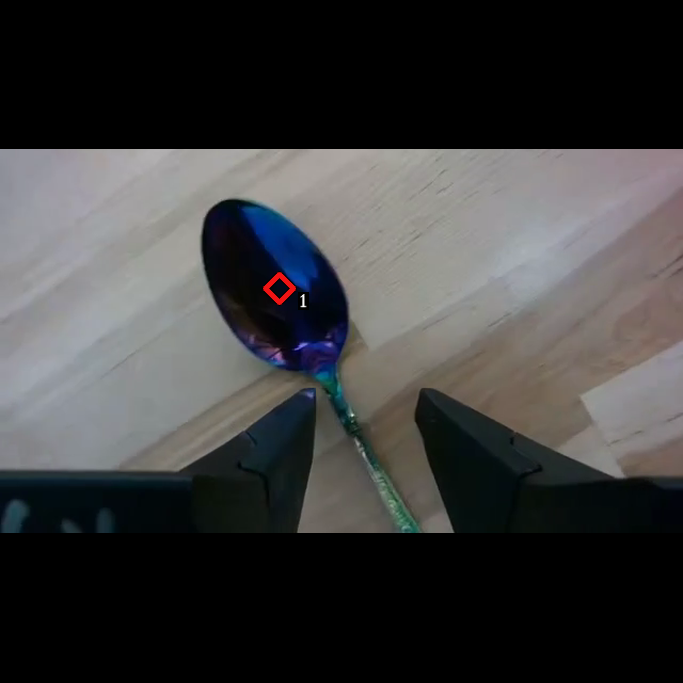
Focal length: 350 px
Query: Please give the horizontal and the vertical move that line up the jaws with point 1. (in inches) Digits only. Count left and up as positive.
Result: +1.1, +1.5
